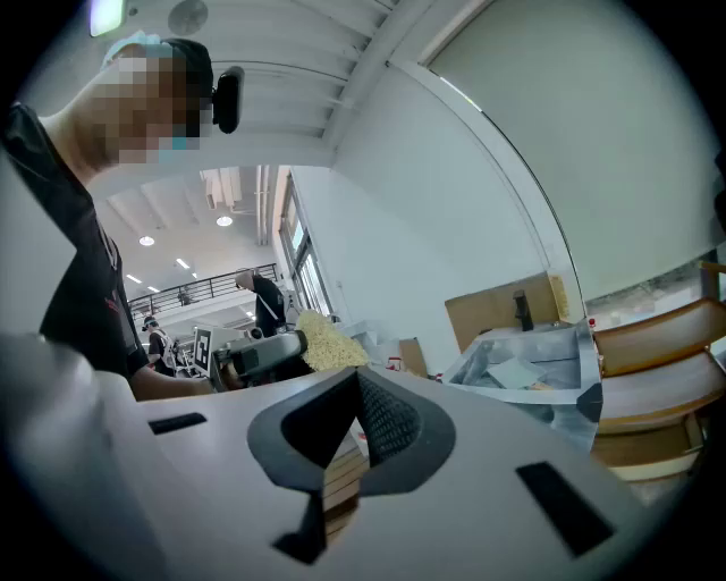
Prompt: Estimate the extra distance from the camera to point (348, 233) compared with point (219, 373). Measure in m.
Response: 1.583 m

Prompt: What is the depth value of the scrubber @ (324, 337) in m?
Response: 0.159 m

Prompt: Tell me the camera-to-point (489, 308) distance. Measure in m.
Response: 0.762 m

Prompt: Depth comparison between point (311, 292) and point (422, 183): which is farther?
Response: Point (311, 292)

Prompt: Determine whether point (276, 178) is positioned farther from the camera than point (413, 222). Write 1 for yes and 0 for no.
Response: 1

